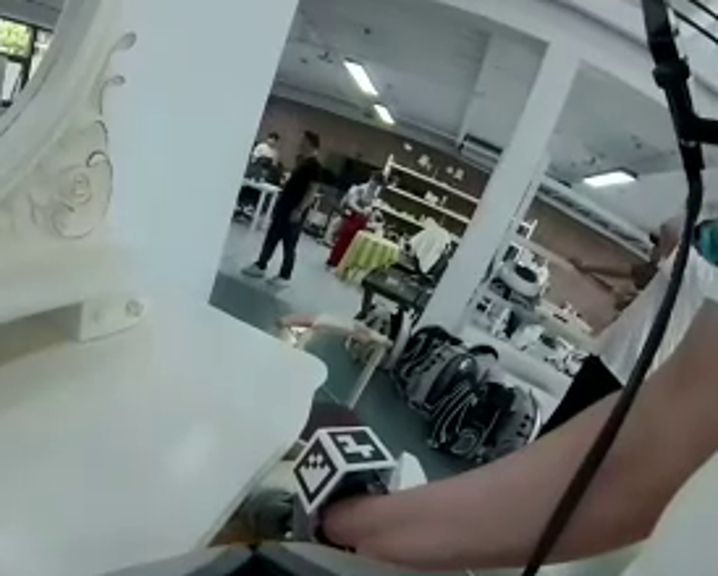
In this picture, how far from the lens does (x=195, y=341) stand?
606 mm

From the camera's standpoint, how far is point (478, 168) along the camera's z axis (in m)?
4.934

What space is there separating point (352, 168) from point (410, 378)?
323.2 cm

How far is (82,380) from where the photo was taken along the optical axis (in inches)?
15.50

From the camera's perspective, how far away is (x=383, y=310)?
3041mm

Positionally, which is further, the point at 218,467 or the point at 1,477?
the point at 218,467

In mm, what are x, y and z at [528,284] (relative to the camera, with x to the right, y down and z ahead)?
(1268, -50, 3063)

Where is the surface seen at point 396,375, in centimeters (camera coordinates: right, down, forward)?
(27.2, 59.2, 273.2)

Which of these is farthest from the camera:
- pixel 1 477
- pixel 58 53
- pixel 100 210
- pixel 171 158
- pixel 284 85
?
pixel 284 85

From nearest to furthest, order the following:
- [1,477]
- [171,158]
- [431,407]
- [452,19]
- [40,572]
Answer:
[40,572], [1,477], [171,158], [431,407], [452,19]

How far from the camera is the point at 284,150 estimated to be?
510.6cm

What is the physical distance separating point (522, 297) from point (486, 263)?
1.612 ft

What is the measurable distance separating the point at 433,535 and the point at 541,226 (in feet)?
18.073

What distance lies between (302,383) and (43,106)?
557 millimetres

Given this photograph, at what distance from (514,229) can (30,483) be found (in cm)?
306.4

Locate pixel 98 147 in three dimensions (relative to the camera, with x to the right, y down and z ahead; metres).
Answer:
(-0.362, -0.222, 0.490)

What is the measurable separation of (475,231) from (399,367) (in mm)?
1070

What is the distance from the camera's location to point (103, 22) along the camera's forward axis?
402 mm

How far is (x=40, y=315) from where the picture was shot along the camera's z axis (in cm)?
43.9

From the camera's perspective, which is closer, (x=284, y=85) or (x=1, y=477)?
(x=1, y=477)

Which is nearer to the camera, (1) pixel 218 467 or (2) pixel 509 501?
(2) pixel 509 501

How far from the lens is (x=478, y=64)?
3.684 m

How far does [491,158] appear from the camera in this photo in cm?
489.6
